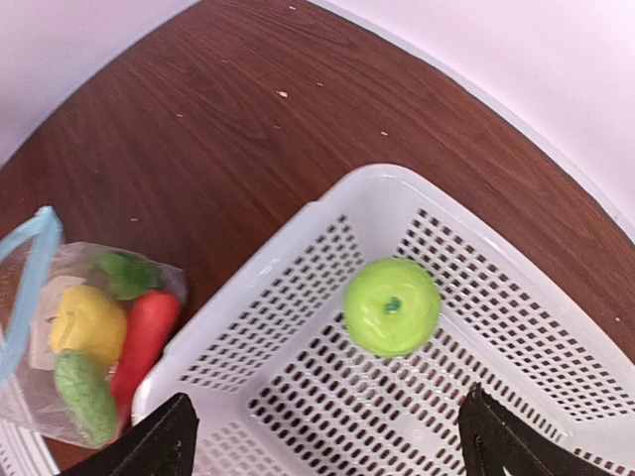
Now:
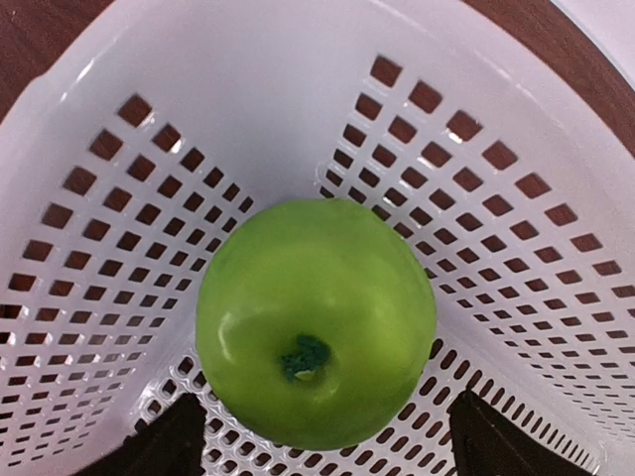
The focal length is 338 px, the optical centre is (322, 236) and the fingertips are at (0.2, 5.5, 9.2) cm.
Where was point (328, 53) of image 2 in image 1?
[404, 204]
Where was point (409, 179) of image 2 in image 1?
[430, 250]
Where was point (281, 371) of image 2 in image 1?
[385, 309]
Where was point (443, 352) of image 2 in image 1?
[444, 335]
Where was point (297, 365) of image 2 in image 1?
[390, 308]
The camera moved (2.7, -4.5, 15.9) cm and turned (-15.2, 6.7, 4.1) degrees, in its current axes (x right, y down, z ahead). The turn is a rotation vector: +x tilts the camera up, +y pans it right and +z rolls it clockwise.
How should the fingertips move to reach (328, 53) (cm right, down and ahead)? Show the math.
In image 1: (404, 204)
Lens distortion: too large to triangulate
Depth by eye ~ 7.5 cm
Right of the camera ~ 0.2 cm
Down from the camera ~ -4.6 cm
Offset = (right, down, depth) - fingertips = (0.2, -4.6, 7.5) - (0.2, 5.5, 9.2) = (0.0, -10.1, -1.7) cm
Is that point where the fingertips would close? no
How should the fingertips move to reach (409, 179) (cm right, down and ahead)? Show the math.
In image 1: (430, 250)
Lens distortion: too large to triangulate
Depth by eye ~ 9.8 cm
Right of the camera = (x - centre x) * depth / focal length = (409 - 322) * 9.8 / 338 = 2.5 cm
Down from the camera = (y - centre y) * depth / focal length = (179 - 236) * 9.8 / 338 = -1.7 cm
Offset = (right, down, depth) - fingertips = (2.5, -1.7, 9.8) - (0.2, 5.5, 9.2) = (2.3, -7.2, 0.6) cm
Is that point where the fingertips would close? no
